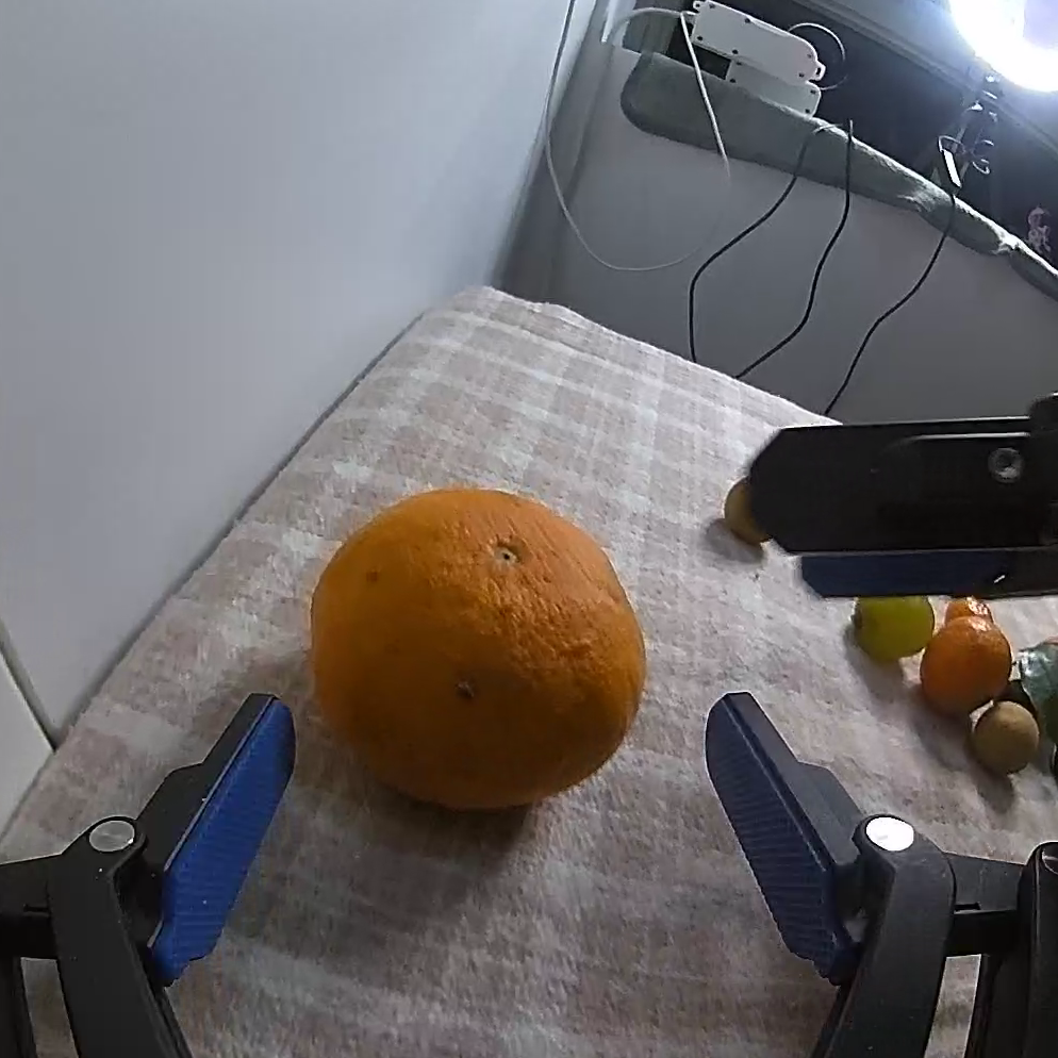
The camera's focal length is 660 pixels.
**Express, in the camera's frame, the shift needed to bring the large orange at (x=475, y=646) to the location of the checked cloth at (x=514, y=992): left/right, up/down, forward/back.
(A) 0.007 meters to the right / 0.073 meters down / 0.008 meters back
(B) 0.007 meters to the right / 0.073 meters up / 0.008 meters back**
(A) 0.007 meters to the right / 0.073 meters down / 0.008 meters back

**Looking at this image, is the large orange at (x=475, y=646) too wide for a gripper whose fingers open to 0.03 meters?
(A) Yes
(B) No**
(A) Yes

